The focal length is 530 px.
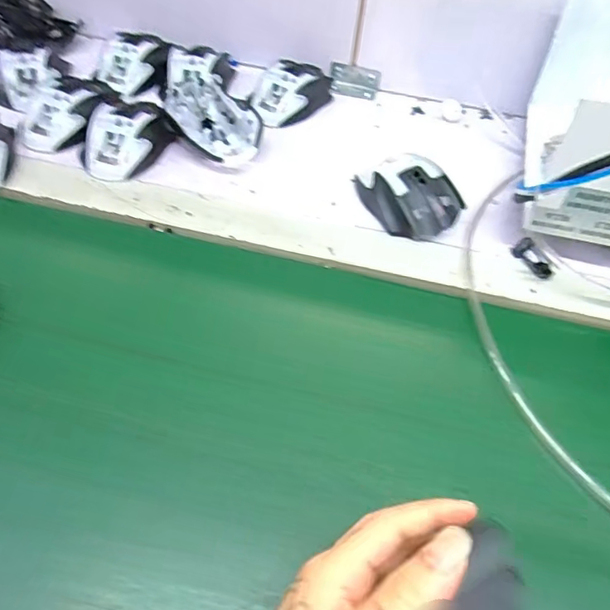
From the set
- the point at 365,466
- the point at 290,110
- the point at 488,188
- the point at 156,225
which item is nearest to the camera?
the point at 365,466

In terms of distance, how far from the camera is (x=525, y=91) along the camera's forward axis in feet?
1.93

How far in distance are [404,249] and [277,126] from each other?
0.698 ft

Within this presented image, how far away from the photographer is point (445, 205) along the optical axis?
47.2 cm

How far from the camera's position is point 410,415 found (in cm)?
37.1

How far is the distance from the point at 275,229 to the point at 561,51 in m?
0.34

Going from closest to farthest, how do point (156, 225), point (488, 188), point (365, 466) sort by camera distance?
point (365, 466), point (156, 225), point (488, 188)

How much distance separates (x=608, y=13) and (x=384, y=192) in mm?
254

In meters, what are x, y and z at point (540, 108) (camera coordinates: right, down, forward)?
(0.250, -0.208, 0.558)

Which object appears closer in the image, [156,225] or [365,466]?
[365,466]

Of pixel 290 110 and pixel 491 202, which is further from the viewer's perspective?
pixel 290 110

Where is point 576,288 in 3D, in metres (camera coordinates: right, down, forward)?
(0.232, -0.014, 0.449)

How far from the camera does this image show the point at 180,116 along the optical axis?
532mm

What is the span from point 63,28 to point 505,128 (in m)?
0.54

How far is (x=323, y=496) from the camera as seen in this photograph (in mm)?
341

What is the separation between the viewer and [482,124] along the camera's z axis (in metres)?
0.60

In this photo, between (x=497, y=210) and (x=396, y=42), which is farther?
(x=396, y=42)

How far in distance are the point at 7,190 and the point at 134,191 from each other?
0.11m

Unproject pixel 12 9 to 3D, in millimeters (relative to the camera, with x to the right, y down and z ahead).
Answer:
(-360, -364, 648)

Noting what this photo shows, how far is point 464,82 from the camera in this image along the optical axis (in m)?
0.61

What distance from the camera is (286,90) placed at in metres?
0.57

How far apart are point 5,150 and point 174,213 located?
16.9 cm

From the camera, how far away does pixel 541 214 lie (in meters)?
0.45
